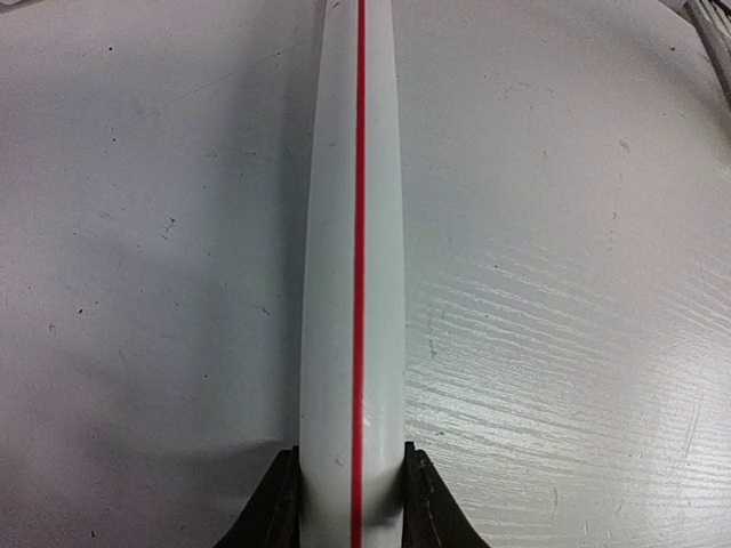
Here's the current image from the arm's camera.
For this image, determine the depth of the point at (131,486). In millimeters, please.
89 millimeters
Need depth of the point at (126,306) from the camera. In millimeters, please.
104 millimeters
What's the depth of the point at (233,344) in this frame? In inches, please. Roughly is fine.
4 inches
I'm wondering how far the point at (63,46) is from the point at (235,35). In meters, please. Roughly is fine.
0.10 meters
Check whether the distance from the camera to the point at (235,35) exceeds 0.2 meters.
nope
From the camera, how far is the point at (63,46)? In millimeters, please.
133 millimeters
